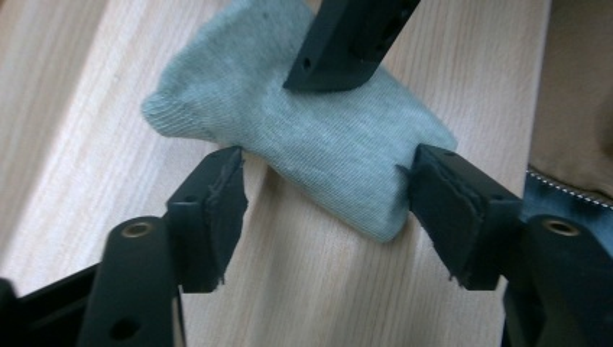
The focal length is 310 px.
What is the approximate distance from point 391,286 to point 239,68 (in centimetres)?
8.7

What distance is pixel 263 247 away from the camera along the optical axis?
11.1 centimetres

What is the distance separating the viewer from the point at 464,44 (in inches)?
4.79

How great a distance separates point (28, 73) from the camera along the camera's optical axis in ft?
0.41

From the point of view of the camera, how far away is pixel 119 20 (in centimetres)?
12.7

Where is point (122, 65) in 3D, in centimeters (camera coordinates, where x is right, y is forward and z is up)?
(-7.3, 12.4, 4.3)

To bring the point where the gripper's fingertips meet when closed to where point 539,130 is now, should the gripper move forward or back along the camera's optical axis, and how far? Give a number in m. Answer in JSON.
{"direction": "forward", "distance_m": 0.029}

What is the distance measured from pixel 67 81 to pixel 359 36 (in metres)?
0.12

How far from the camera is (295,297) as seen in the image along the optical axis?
10.8cm

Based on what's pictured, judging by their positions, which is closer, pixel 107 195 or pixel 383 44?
pixel 383 44

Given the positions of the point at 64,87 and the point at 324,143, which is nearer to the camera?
the point at 324,143

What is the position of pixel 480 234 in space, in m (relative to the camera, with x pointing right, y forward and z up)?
(0.035, 0.063, -0.012)

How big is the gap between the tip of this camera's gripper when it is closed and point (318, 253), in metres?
0.03

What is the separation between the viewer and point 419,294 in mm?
107

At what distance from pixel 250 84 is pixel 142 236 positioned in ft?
0.18

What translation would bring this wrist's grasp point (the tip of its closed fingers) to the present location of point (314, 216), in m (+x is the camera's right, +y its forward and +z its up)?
(-0.002, 0.004, -0.020)

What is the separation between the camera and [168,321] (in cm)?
4.7

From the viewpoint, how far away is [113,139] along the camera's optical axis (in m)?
0.12

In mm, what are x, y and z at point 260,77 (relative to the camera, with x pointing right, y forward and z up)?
(-14, 98, 30)

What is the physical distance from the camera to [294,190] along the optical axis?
114 mm

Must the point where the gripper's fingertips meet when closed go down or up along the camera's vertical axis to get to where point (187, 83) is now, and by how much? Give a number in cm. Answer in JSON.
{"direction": "up", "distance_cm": 2.0}

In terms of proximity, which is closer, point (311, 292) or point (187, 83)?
point (187, 83)

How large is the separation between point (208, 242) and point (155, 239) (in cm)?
1.1

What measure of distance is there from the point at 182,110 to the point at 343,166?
0.05m

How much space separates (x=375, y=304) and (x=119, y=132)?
11.3 centimetres
